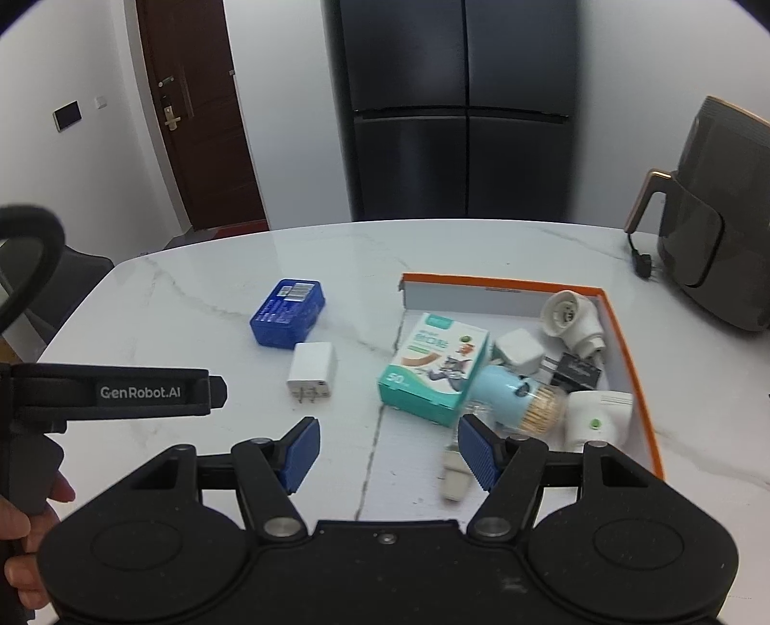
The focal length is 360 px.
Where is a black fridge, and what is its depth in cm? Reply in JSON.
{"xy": [457, 111], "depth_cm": 106.4}
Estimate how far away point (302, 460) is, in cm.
10.7
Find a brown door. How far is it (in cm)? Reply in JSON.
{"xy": [202, 116], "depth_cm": 175.3}
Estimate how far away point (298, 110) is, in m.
1.04
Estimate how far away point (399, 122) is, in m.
1.09
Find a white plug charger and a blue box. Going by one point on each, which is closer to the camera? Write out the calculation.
White plug charger: at (312, 371), depth ≈ 32.8 cm
Blue box: at (288, 313), depth ≈ 37.9 cm
Comparison: 32.8 < 37.9
Answer: white plug charger
